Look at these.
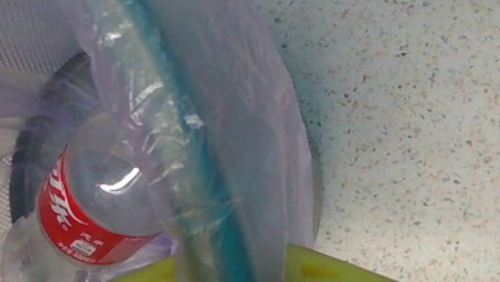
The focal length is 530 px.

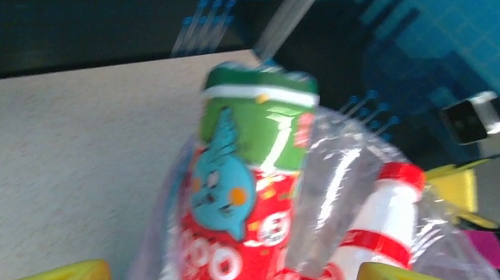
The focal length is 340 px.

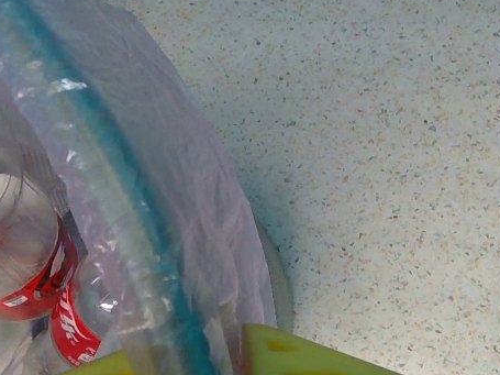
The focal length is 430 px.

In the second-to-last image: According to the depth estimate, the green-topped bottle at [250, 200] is 0.166 meters from the camera.
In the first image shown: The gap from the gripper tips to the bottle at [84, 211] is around 0.145 meters.
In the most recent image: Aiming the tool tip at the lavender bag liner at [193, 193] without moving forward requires 0.005 meters left and 0.037 meters up.
